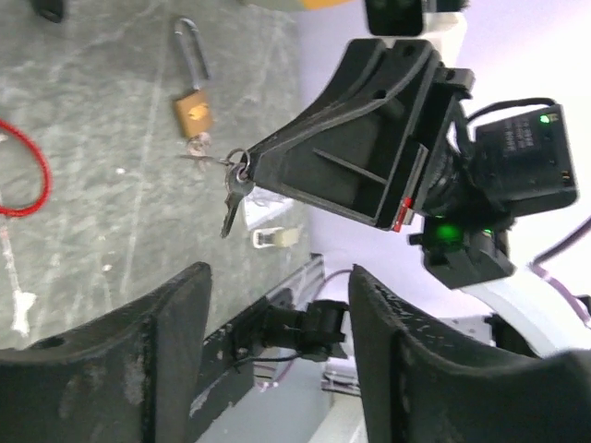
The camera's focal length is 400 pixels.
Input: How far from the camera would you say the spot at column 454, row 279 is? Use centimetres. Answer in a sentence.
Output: The camera is 32.6 cm from the spot at column 454, row 279.
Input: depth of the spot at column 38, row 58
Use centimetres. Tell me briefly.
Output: 31.7 cm or so.
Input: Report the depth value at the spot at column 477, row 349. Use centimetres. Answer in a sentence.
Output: The depth is 7.2 cm.
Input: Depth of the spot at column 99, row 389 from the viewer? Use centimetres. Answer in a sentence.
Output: It's about 6.4 cm away.
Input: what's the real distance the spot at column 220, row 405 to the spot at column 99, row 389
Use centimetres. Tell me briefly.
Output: Somewhere around 53.5 cm.
